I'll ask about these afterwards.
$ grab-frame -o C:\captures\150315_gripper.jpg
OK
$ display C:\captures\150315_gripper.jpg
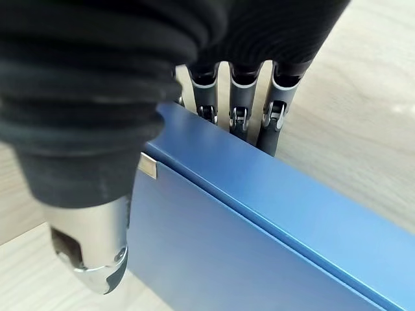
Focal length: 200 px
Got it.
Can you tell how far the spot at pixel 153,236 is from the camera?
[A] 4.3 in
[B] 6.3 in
[B] 6.3 in
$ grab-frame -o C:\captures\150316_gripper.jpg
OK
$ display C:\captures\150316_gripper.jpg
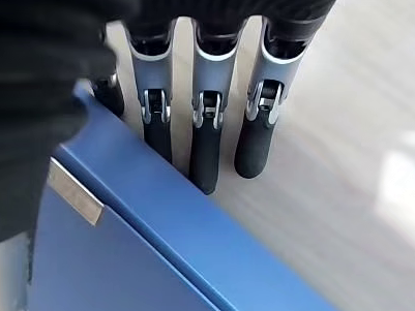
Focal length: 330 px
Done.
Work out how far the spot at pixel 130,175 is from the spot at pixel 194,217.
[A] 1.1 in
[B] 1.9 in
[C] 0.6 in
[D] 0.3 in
[A] 1.1 in
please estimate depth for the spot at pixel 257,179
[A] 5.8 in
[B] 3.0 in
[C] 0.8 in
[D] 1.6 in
[A] 5.8 in
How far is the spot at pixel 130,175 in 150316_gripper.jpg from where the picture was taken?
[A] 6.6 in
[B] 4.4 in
[B] 4.4 in
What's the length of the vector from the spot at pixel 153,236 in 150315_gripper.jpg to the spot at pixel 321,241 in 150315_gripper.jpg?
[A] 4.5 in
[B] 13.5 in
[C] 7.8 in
[A] 4.5 in
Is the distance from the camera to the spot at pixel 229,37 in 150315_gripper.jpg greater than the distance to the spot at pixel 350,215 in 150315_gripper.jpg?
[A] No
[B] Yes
[A] No
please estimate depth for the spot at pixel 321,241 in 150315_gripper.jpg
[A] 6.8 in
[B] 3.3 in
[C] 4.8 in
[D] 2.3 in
[B] 3.3 in
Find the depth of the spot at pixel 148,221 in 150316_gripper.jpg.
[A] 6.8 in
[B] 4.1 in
[B] 4.1 in
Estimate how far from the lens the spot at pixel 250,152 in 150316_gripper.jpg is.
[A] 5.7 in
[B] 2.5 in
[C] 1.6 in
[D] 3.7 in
[A] 5.7 in
